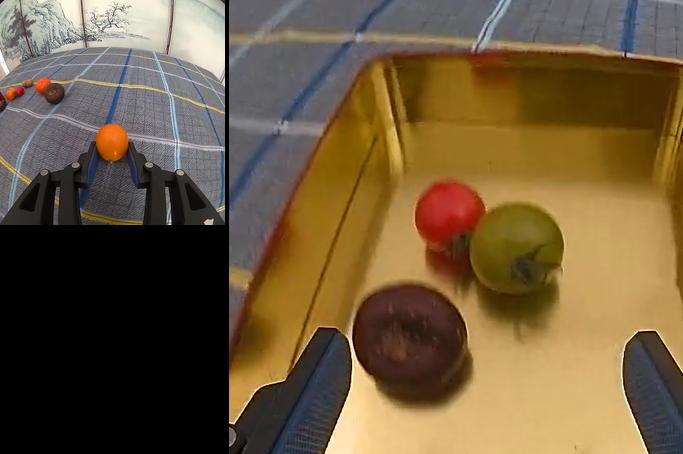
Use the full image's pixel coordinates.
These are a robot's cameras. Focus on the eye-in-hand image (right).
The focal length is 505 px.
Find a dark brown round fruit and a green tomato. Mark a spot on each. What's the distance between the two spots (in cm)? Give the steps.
Dark brown round fruit: pixel (411, 343), depth ≈ 17.4 cm
Green tomato: pixel (517, 249), depth ≈ 19.2 cm
Difference in the image plane ≈ 5.0 cm
Depth difference = 19.2 - 17.4 = 1.8 cm
Straight-line distance = √(difference in the image plane² + depth difference²) = √(5.0² + 1.8²) = 5.3 cm
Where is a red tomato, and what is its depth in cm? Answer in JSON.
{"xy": [448, 214], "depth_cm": 21.3}
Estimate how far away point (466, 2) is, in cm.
40.0
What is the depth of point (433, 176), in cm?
26.4
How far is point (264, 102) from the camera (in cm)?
32.7
